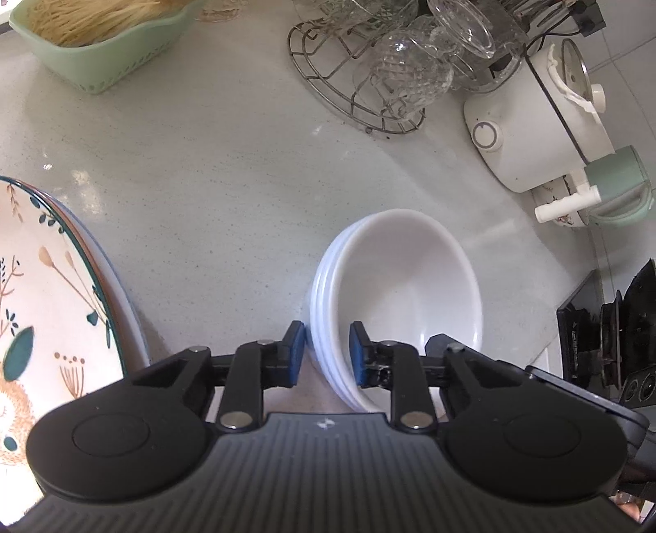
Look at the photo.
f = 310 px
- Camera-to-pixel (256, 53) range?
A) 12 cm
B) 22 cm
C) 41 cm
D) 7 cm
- B) 22 cm
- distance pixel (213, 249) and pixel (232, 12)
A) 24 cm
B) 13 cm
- A) 24 cm
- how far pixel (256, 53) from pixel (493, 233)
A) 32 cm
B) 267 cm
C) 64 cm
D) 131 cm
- A) 32 cm
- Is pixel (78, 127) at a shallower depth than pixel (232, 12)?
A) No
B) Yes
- B) Yes
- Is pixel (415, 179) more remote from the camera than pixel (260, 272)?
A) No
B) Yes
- B) Yes
